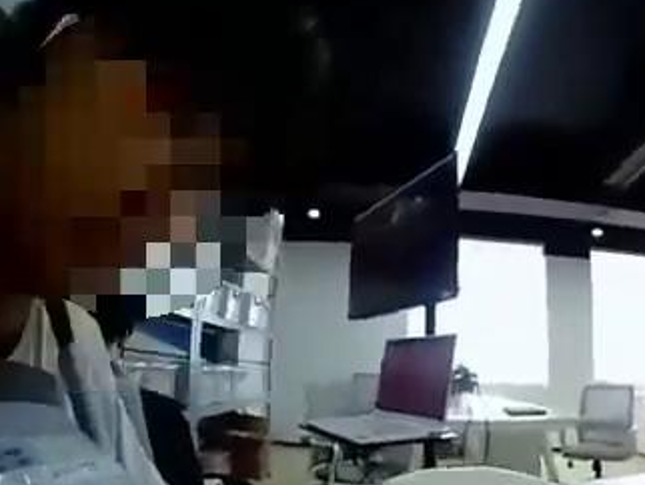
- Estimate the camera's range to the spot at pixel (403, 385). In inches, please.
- roughly 44.1 in
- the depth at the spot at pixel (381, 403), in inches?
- roughly 46.8 in
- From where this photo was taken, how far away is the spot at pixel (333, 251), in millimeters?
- roughly 5138 mm
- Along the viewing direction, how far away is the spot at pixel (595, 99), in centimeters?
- roughly 257.9 cm
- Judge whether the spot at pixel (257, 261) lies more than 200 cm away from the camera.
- yes
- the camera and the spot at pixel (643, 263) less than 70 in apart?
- no
